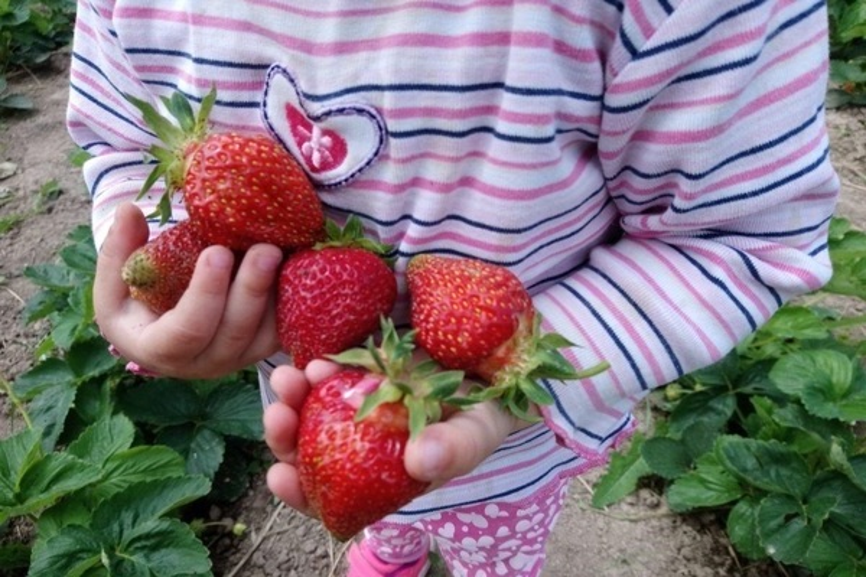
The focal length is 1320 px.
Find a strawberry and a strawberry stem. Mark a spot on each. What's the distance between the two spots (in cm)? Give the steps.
Strawberry: pixel (367, 433), depth ≈ 39.3 cm
Strawberry stem: pixel (404, 378), depth ≈ 39.5 cm
Gap across the image ≈ 2.0 cm
Depth gap = 39.5 - 39.3 = 0.2 cm
Distance = √(gap across the image² + depth gap²) = √(2.0² + 0.2²) = 2.0 cm
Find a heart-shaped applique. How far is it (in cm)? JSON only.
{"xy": [322, 130], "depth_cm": 45.1}
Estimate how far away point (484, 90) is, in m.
0.431
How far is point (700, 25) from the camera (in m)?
0.401
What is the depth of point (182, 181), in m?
0.435
